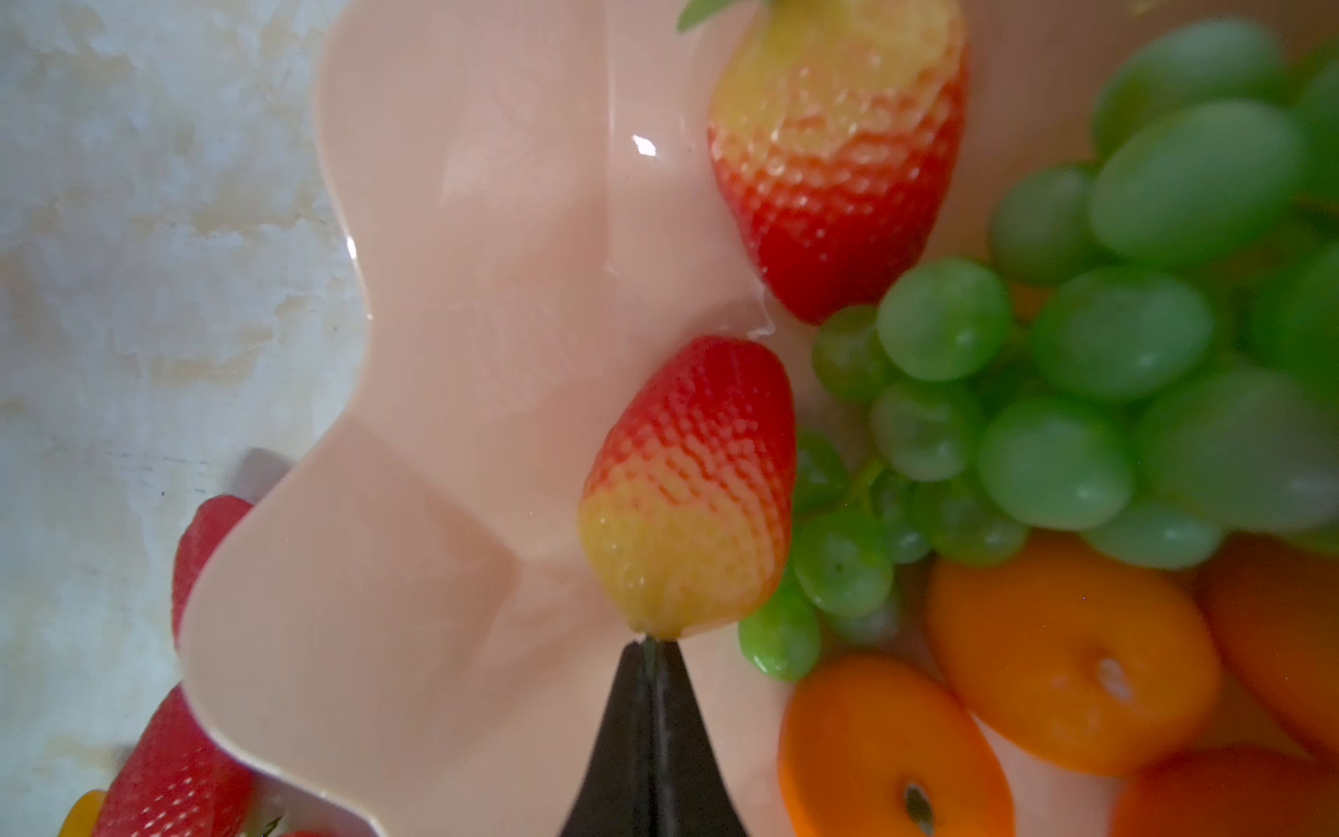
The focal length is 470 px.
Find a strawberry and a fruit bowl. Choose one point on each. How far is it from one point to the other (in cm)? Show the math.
Strawberry: at (690, 483), depth: about 8.6 cm
Fruit bowl: at (406, 635), depth: about 9.8 cm
Offset in the image plane: about 6.6 cm
Depth offset = 9.8 - 8.6 = 1.2 cm
Distance = sqrt(offset in the image plane^2 + depth offset^2) = sqrt(6.6^2 + 1.2^2) = 6.7 cm
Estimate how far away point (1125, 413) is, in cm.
6.5
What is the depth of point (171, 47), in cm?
17.9
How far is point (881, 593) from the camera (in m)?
0.091
